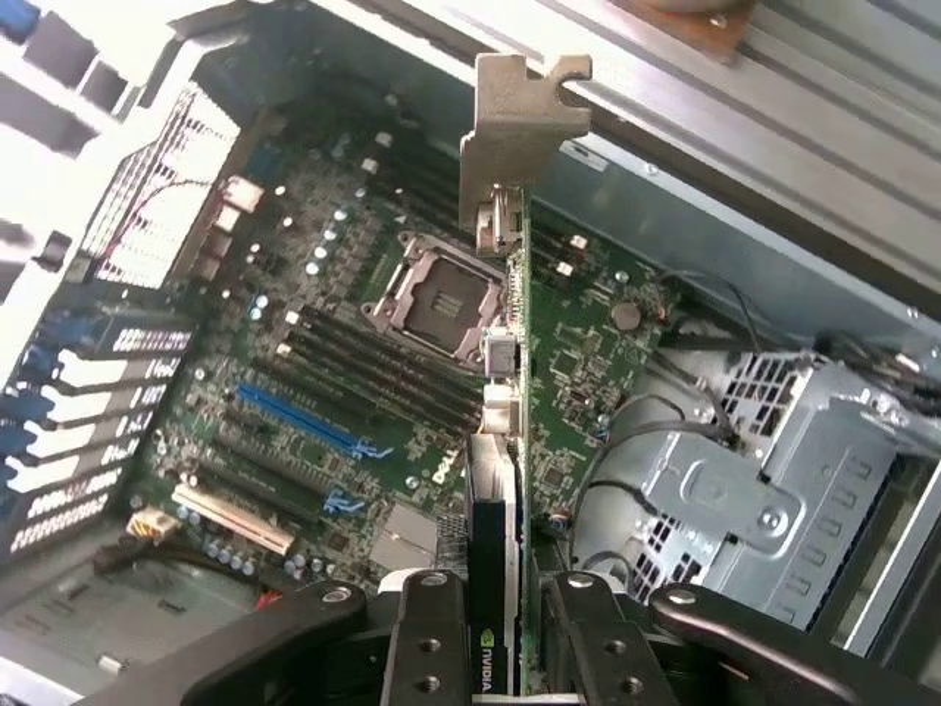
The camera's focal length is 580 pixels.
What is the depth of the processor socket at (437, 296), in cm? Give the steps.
Actual size ≈ 7.6 cm
Endpoints: (391, 278), (495, 320)
Size in pixels = √((495 - 391)² + (320 - 278)²) = 112 px
Distance from the camera = focal length · actual size / size in pixels = 580 · 7.6 / 112 = 39.4 cm
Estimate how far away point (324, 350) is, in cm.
39.7
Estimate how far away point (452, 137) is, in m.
0.376
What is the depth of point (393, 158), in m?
0.394
